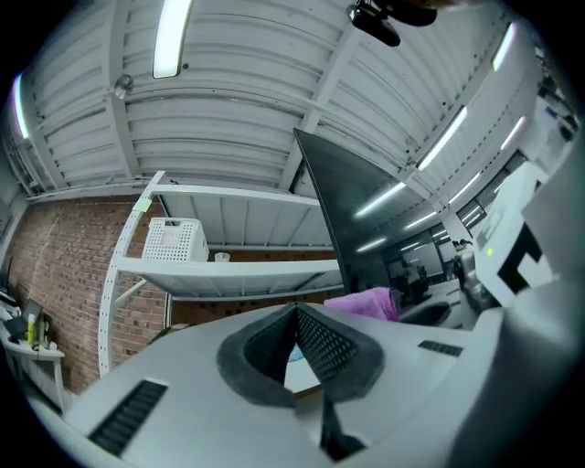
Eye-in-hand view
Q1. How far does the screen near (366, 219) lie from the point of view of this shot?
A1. about 0.222 m

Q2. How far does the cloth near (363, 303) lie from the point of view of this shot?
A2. about 0.104 m

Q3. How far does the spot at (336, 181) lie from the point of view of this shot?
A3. about 0.254 m

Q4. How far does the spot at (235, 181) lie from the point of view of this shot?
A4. about 1.704 m

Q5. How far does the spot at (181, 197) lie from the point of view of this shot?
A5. about 0.633 m

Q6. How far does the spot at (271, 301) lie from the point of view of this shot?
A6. about 1.052 m

